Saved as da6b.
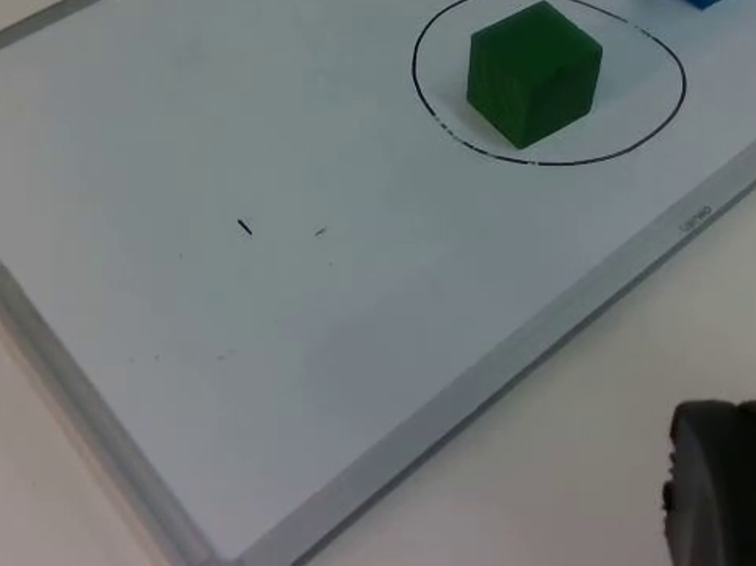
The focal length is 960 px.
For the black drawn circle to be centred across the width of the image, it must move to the left.
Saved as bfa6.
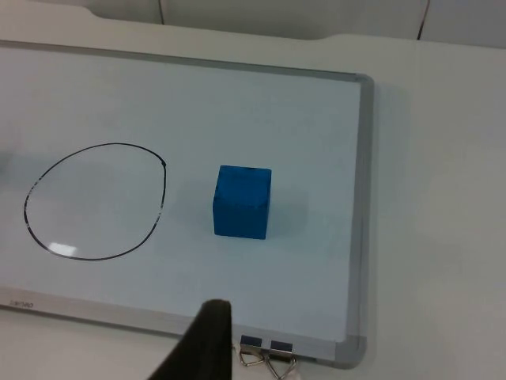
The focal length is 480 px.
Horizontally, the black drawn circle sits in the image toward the left.
